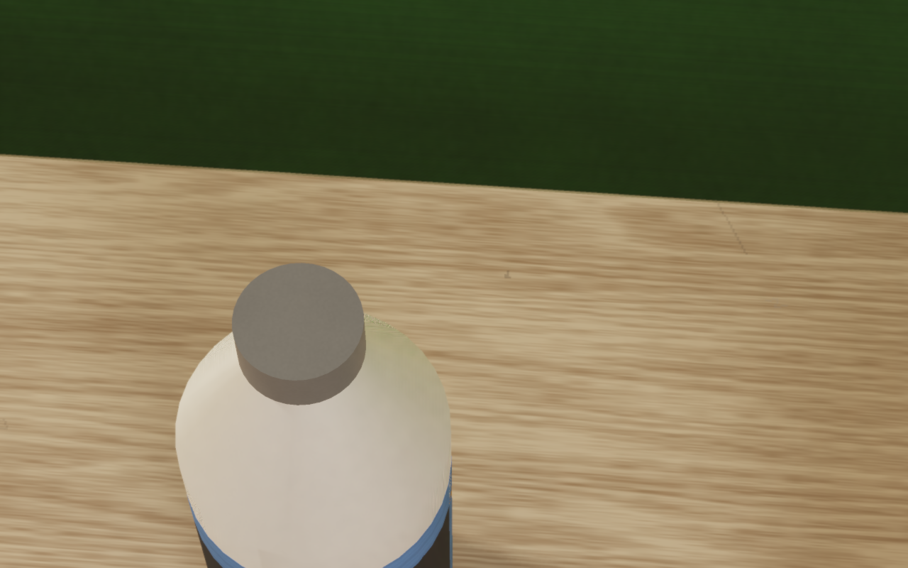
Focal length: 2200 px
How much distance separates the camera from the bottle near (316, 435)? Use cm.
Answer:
51.5 cm
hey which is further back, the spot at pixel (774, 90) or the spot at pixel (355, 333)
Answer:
the spot at pixel (774, 90)
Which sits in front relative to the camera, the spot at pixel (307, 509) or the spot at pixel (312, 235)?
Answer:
the spot at pixel (307, 509)
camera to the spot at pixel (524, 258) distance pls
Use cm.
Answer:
72.5 cm
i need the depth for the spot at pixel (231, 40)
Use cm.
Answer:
99.7 cm
